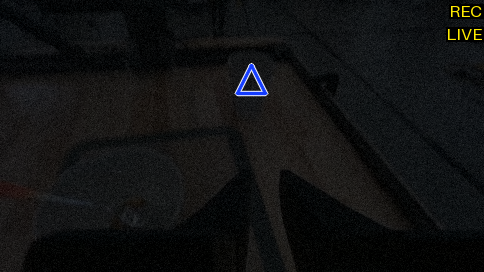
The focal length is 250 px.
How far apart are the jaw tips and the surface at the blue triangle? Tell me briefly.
Around 0.339 meters, I'd say.
